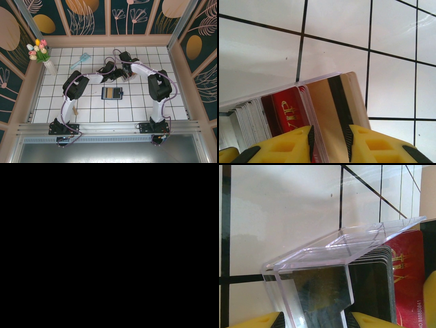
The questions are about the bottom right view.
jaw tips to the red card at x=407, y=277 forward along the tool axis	2 cm
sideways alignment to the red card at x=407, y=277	right: 6 cm
